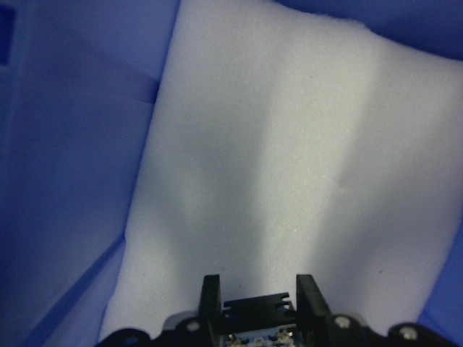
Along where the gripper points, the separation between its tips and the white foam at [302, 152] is 21 mm.
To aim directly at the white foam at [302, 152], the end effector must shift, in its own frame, up.
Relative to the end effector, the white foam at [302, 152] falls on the right.
